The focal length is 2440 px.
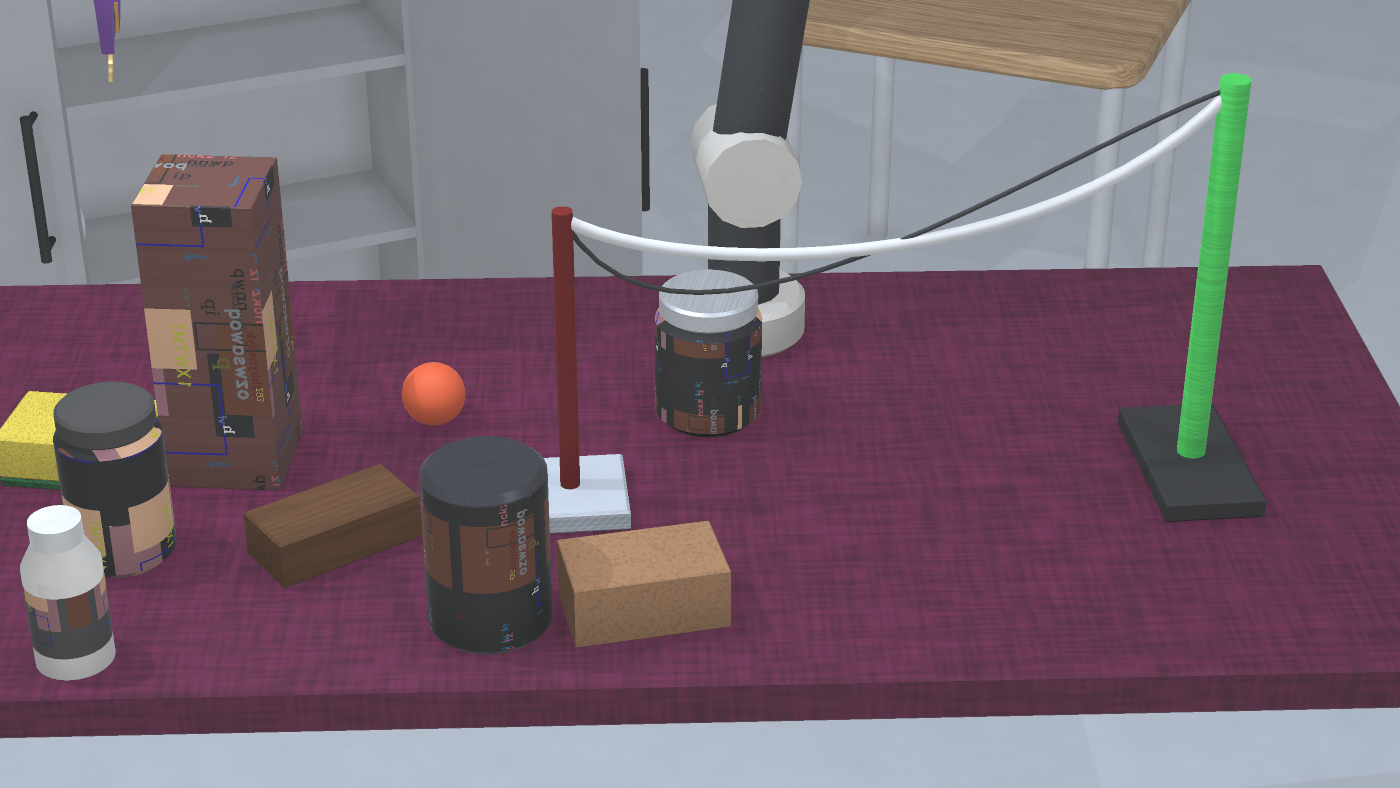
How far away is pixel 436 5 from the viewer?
2.678 meters

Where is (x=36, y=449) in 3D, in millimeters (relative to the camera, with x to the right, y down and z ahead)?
(-427, 36, 1571)

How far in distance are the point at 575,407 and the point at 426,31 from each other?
4.161 ft

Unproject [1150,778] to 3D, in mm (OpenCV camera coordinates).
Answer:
(433, 370, 2347)

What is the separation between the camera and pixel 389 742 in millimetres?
2393

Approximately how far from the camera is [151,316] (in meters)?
1.524

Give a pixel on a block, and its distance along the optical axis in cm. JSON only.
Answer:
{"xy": [332, 525], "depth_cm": 149.2}

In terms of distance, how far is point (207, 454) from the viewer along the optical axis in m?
1.574

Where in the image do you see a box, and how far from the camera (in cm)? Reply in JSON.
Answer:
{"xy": [643, 583], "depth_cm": 142.5}

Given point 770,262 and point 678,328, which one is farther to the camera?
point 770,262

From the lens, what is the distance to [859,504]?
5.159 feet

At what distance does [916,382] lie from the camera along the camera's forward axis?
170.8cm

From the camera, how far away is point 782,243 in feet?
9.687

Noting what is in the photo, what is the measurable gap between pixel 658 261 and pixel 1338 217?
95.6 cm

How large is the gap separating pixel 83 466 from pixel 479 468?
0.246m

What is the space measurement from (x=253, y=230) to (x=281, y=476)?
0.598ft

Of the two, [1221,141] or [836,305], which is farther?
[836,305]

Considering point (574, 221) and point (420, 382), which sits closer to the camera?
point (574, 221)

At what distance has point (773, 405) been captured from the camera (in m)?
1.680
